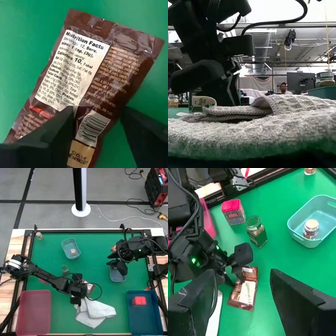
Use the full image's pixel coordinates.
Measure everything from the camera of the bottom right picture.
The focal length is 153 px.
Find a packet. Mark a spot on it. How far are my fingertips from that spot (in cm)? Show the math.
Where the fingertips would meet: at (245, 277), depth ≈ 10.9 cm
Packet: at (243, 290), depth ≈ 43.2 cm
Ahead = object depth − fingertip depth = 43.2 − 10.9 = 32.3 cm
Right of the fingertips ≈ 2.5 cm
Down from the fingertips ≈ 9.3 cm
Total distance = √(ahead² + right² + down²) = √(32.3² + 2.5² + 9.3²) = 33.7 cm
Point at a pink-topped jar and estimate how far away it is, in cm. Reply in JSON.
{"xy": [234, 213], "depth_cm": 53.0}
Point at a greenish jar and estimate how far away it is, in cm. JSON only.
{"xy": [256, 231], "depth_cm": 42.4}
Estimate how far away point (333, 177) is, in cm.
54.4
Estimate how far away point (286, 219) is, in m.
0.521
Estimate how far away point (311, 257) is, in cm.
42.9
